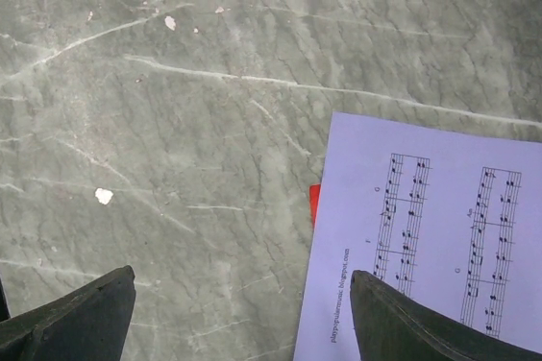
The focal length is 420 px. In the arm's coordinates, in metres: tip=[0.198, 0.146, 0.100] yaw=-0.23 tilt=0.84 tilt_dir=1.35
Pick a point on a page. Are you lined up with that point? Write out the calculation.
Page: pixel (501, 226)
Going straight down, the gripper lands at: (247, 256)
Offset right in the picture: about 0.145 m
Offset up in the picture: about 0.018 m
Picture right, in the arm's axes = (cos(yaw), sin(yaw)) = (cos(-0.23), sin(-0.23)) = (0.974, -0.228)
Picture up, in the arm's axes = (-sin(yaw), cos(yaw)) = (0.228, 0.974)
Move = offset right * picture right + offset up * picture up = 0.145 * (0.974, -0.228) + 0.018 * (0.228, 0.974) = (0.145, -0.016) m
New position = tip + move = (0.198, 0.146) + (0.145, -0.016) = (0.343, 0.130) m
Distance to move = sqrt(0.145^2 + (-0.016)^2) = 0.146 m
Lined up (within 0.02 m)? 0.146 >= 0.02, so no
